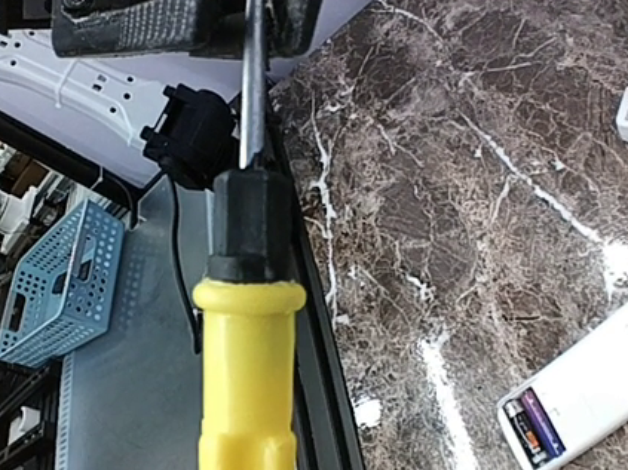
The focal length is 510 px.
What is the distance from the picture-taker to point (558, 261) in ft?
1.011

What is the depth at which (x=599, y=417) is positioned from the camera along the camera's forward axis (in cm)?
23.3

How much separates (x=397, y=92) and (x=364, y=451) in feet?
1.082

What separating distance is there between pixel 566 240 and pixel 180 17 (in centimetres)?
29.5

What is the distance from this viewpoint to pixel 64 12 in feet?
0.378

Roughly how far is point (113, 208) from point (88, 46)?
2.347ft

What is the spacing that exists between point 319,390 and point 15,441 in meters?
0.604

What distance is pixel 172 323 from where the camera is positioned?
56.1 centimetres

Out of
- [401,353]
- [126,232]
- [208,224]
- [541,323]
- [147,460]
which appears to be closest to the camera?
[541,323]

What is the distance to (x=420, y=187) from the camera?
1.358 ft

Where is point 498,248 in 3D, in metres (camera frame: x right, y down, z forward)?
(0.130, 0.008, 0.343)

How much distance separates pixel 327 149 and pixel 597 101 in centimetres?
27.2

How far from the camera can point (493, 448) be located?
0.921 feet

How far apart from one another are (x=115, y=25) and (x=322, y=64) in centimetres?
51.7

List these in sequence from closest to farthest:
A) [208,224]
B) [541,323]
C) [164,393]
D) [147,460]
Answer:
1. [541,323]
2. [147,460]
3. [164,393]
4. [208,224]

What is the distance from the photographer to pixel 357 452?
341 mm

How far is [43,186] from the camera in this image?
120.3 cm

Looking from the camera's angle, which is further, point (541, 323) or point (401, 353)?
point (401, 353)

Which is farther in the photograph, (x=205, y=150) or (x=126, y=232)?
(x=126, y=232)

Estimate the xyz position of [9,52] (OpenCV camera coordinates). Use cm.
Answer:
(-27.1, -17.3, 38.6)

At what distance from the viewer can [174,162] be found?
0.456 meters

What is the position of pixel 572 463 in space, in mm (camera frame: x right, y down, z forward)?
(151, 125, 245)

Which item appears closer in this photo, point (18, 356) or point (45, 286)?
point (18, 356)
